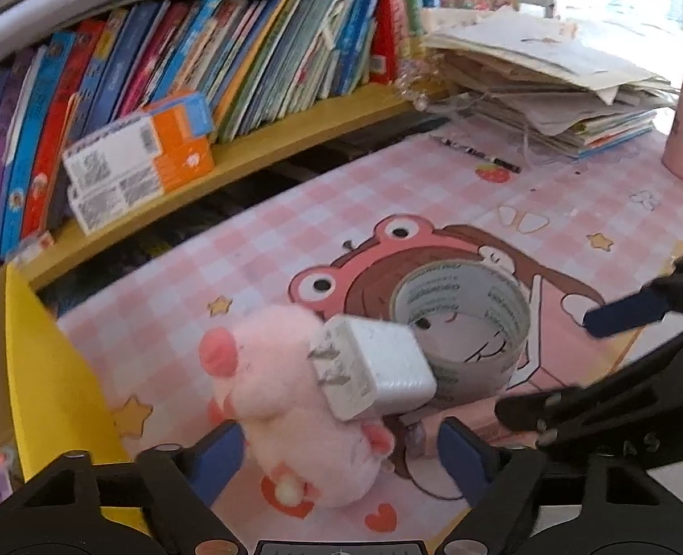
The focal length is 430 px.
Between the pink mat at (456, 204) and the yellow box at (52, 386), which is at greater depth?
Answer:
The pink mat
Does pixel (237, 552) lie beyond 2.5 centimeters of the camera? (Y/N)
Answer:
Y
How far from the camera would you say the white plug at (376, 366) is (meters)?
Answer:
0.174 meters
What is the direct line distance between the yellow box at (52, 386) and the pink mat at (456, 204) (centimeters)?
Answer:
34.8 centimeters
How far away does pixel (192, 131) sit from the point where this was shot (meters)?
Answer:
0.371 meters
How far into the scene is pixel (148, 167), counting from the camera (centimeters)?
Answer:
35.8 centimeters
